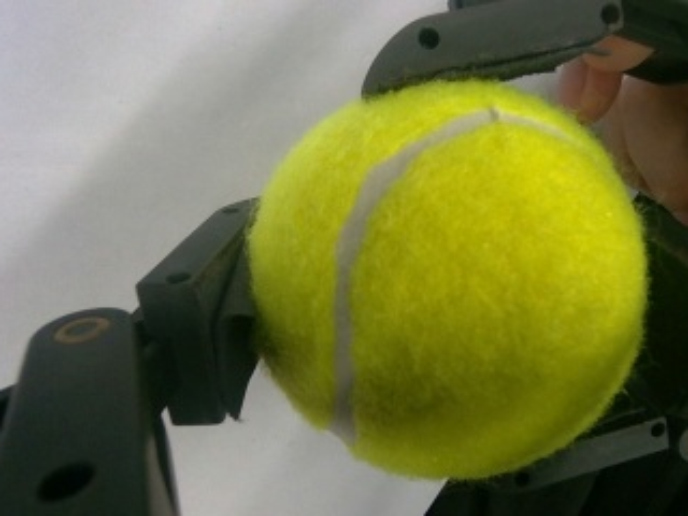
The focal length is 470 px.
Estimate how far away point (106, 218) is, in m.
0.135
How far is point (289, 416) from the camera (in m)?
0.168
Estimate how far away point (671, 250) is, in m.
0.080
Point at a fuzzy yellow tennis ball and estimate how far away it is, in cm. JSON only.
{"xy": [443, 239], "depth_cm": 5.1}
